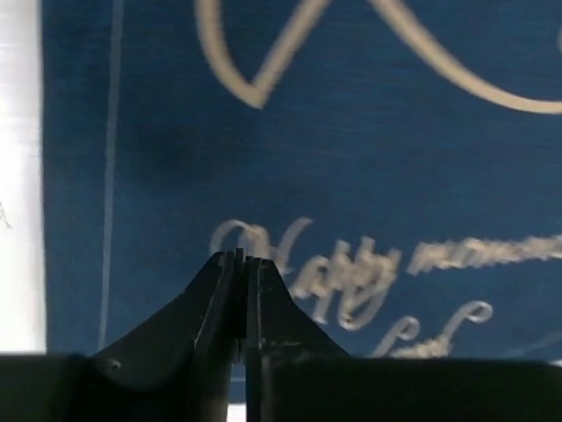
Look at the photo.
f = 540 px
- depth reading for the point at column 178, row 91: 14.4 centimetres
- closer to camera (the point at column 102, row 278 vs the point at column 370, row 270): The point at column 102, row 278
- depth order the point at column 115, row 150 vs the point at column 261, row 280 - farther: The point at column 115, row 150
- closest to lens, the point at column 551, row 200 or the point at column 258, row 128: The point at column 258, row 128
